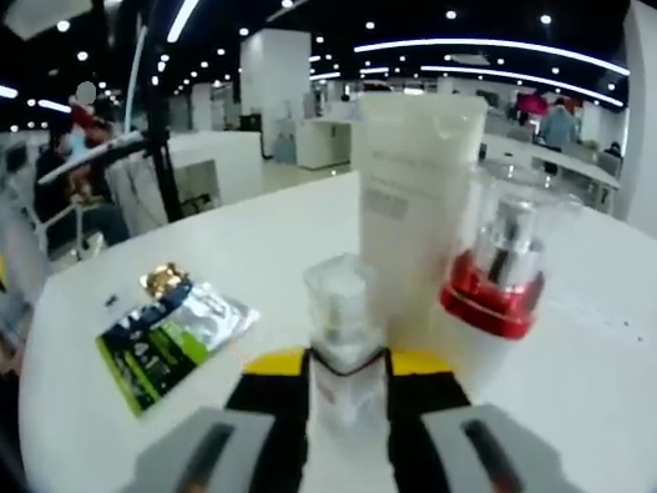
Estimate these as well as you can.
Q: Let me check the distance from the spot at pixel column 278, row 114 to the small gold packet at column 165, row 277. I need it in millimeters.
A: The direct distance between the spot at pixel column 278, row 114 and the small gold packet at column 165, row 277 works out to 4008mm.
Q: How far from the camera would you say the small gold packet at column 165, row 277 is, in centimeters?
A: The distance from the camera to the small gold packet at column 165, row 277 is 29.8cm.
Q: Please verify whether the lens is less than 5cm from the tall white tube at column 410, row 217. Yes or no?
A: no
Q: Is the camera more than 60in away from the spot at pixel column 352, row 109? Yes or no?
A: yes
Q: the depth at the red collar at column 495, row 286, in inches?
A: The red collar at column 495, row 286 sits 2.8in from the camera.
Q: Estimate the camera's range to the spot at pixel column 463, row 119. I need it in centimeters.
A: The range from the camera to the spot at pixel column 463, row 119 is 7.0cm.
